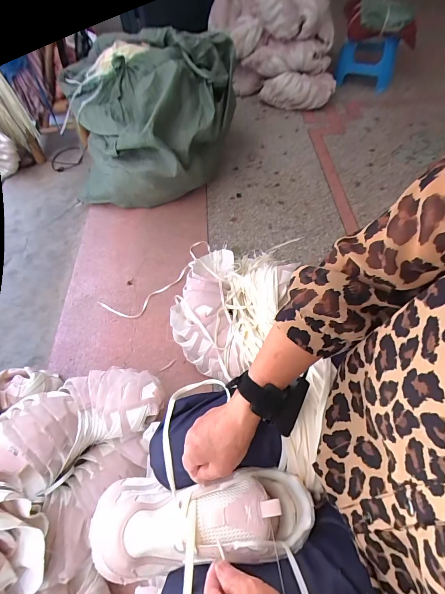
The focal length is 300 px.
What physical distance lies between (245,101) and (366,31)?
72.8 centimetres

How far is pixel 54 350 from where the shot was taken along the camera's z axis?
955 mm

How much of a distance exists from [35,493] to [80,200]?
1.102 metres

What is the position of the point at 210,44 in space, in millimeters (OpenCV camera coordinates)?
(-42, -896, 1066)

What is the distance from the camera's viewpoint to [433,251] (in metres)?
0.220

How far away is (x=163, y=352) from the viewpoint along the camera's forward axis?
93.5cm

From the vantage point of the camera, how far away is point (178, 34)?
1.056 metres

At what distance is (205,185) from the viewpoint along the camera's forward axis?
127.3 cm

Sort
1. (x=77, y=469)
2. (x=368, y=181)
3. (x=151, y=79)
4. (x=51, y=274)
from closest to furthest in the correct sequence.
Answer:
(x=77, y=469) → (x=151, y=79) → (x=51, y=274) → (x=368, y=181)

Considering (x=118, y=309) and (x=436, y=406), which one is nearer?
(x=436, y=406)

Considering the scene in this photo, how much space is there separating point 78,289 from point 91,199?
44.5 cm

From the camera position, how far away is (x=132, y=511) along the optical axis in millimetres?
362

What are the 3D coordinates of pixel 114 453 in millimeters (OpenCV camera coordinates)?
(-244, 355, 681)

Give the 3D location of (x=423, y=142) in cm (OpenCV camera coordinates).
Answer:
(101.0, -77.7, 150.9)

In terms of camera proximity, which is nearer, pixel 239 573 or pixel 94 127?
pixel 239 573

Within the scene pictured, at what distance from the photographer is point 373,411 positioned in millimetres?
270

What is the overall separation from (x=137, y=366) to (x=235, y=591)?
69.4 cm

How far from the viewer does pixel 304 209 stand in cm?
127.6

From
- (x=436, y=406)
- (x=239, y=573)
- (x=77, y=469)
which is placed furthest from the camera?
(x=77, y=469)

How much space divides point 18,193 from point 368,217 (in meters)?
1.548

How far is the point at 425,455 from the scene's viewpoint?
0.686 feet

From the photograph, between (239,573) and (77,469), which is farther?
(77,469)

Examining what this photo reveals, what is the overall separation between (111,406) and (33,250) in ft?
2.947
